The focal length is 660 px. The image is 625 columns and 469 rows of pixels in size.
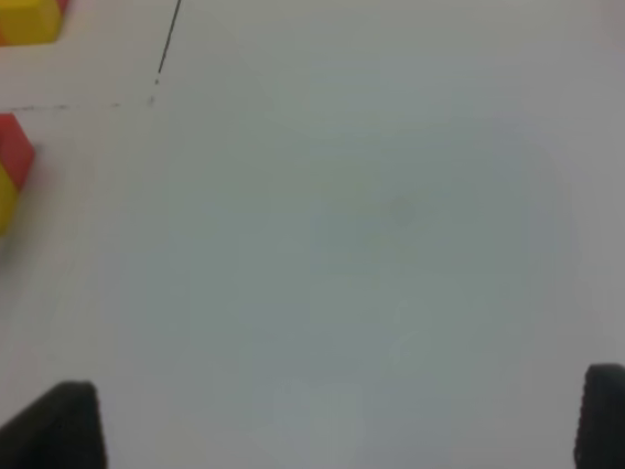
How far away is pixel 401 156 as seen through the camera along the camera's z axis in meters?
0.460

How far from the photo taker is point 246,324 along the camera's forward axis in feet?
1.279

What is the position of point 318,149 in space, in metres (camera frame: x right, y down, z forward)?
(0.004, -0.060, 0.470)

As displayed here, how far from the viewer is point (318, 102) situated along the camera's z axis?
499 mm

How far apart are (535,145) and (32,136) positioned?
0.364 m

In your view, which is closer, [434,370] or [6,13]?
[434,370]

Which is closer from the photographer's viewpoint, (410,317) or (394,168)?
(410,317)

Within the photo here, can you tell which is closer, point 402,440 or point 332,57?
point 402,440

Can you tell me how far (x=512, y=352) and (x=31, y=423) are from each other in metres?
0.309

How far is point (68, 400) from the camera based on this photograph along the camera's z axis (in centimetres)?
10.7

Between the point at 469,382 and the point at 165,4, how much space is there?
418 mm

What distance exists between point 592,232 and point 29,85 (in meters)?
0.434

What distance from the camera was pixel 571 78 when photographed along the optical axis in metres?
0.492

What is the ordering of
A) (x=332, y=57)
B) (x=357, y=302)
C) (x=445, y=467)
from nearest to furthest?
(x=445, y=467) < (x=357, y=302) < (x=332, y=57)

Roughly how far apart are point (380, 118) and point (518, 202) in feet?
0.387

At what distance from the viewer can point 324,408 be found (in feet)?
1.163

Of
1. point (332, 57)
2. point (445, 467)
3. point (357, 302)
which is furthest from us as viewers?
point (332, 57)

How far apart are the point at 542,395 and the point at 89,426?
0.949ft

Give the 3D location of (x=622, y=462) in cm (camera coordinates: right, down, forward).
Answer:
(4.8, 3.5, 10.4)

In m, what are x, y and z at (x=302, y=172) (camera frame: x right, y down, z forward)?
(-0.007, -0.043, 0.458)

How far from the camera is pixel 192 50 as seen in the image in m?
0.546

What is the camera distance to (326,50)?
21.00 inches

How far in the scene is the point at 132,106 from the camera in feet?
1.682
